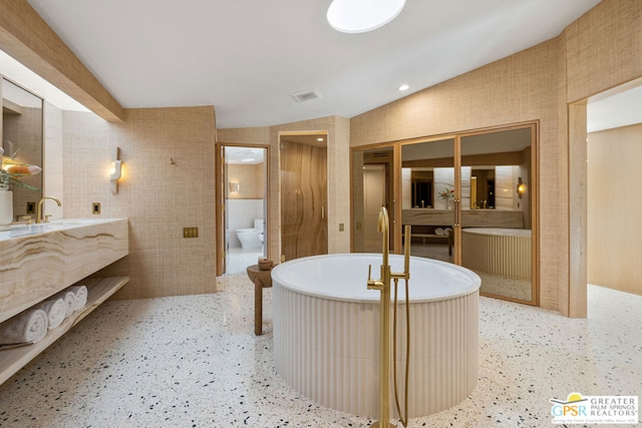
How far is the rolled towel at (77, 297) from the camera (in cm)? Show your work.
Edge pixels: (74, 285), (81, 309)
Actual size ≈ 18.4 cm
Apparent size = √((81 - 74)² + (309 - 285)²) = 25 px
Focal length ≈ 300 px
Depth = focal length × actual size / apparent size = 300 × 18.4 / 25 = 220.8 cm
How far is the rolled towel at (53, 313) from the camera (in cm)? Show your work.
Edge pixels: (47, 300), (57, 327)
Actual size ≈ 18.1 cm
Apparent size = √((57 - 47)² + (327 - 300)²) = 29 px
Depth = focal length × actual size / apparent size = 300 × 18.1 / 29 = 187.2 cm
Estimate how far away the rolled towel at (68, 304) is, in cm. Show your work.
Edge pixels: (64, 290), (72, 314)
Actual size ≈ 17.7 cm
Apparent size = √((72 - 64)² + (314 - 290)²) = 25 px
Depth = focal length × actual size / apparent size = 300 × 17.7 / 25 = 212.4 cm
